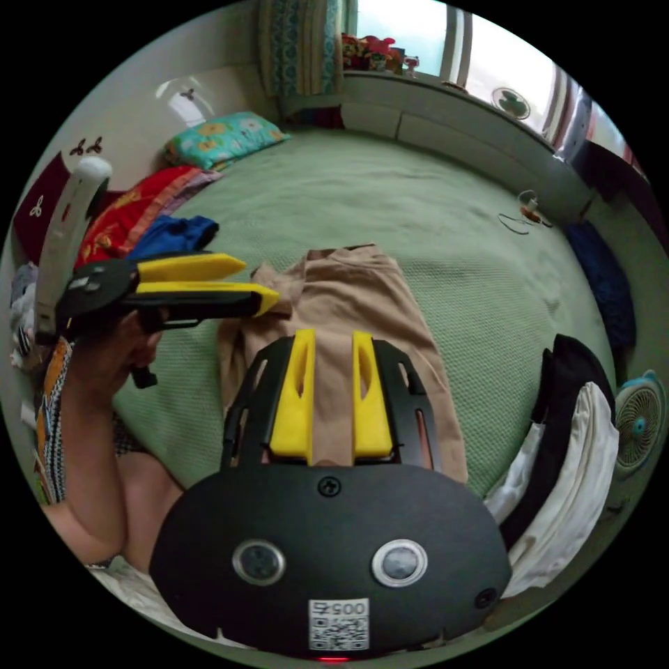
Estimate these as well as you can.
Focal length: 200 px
Along the camera's optical axis, how much farther is the spot at (166, 337) than the spot at (389, 470) in m? Leave out the unit.
Answer:
0.213
Tell me the distance from the camera to the spot at (214, 222). Give it in m. Leave out the unit.
Answer:
0.322
What's the difference between how far the spot at (311, 182) is and how far the spot at (306, 480) is from the camera in m? Leave out the unit.
Answer:
0.390
Tell me if the spot at (474, 376) is beyond 0.12m from the camera. (Y/N)
Answer:
Y.
From where this photo was taken, how far away is the spot at (469, 324) in m? Leave out the unit.
Answer:
0.272
Now find how far the spot at (389, 470) is from the spot at (469, 324). Give it in m. Leave out the unit.
Answer:
0.305
